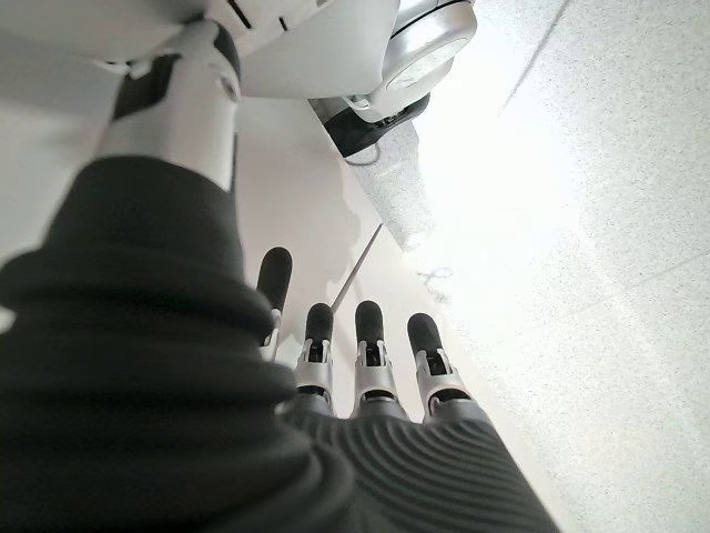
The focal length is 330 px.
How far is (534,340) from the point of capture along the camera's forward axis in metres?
0.585

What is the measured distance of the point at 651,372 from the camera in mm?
531

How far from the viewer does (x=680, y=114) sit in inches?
17.49

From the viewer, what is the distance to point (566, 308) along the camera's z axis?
1.826ft

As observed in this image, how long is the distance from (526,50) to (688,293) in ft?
1.472

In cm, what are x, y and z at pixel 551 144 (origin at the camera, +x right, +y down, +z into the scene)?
(35.2, -19.4, 51.0)

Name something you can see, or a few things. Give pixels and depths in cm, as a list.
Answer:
- pale speckled floor [598,199]: 50.7 cm

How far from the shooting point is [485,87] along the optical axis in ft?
1.702

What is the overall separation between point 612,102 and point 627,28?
0.099m

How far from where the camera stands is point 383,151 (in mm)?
586

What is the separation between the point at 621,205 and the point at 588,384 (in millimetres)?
309

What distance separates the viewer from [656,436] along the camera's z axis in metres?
0.547

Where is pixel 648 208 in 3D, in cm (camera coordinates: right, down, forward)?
(48.7, -9.2, 48.7)

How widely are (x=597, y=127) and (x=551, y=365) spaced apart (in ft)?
1.307

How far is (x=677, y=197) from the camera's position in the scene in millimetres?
470
